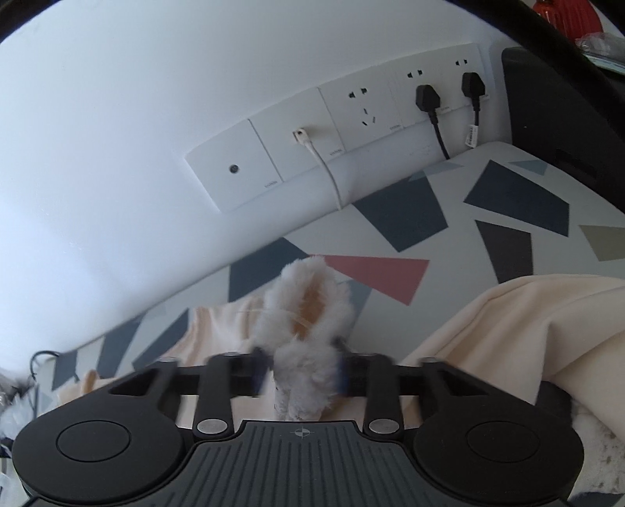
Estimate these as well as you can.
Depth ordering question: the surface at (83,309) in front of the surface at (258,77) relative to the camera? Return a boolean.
false
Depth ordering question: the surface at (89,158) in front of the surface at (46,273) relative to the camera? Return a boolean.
true
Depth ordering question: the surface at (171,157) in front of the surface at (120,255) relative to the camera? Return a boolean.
true
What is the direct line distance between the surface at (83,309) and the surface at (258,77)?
approx. 17.1 inches
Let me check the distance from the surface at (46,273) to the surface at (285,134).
approx. 16.5 inches
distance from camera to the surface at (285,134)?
approx. 12.1 inches
